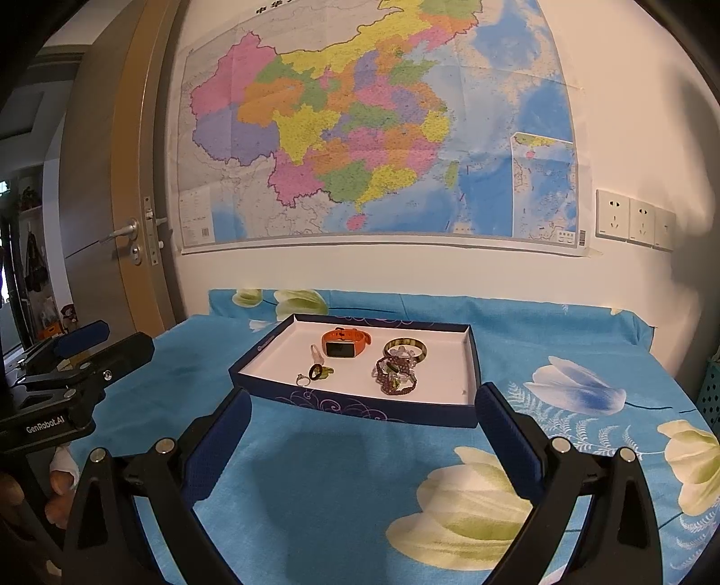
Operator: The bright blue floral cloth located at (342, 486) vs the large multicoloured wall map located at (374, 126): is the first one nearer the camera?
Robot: yes
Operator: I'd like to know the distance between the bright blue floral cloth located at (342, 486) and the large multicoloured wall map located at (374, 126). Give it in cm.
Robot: Close to 51.0 centimeters.
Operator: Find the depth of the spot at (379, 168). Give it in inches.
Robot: About 16.9 inches from the camera.
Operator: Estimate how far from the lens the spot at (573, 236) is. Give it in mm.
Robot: Approximately 373 millimeters.
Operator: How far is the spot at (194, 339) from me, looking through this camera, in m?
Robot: Depth: 0.452 meters.
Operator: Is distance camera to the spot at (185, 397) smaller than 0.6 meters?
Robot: yes
